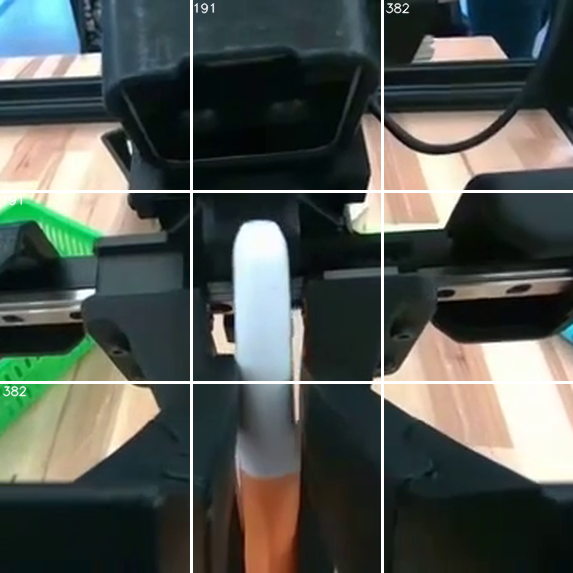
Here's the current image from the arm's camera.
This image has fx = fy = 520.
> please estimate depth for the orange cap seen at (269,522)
10.3 centimetres
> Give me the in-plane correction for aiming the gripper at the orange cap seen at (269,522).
left by 0.1 centimetres and down by 2.3 centimetres
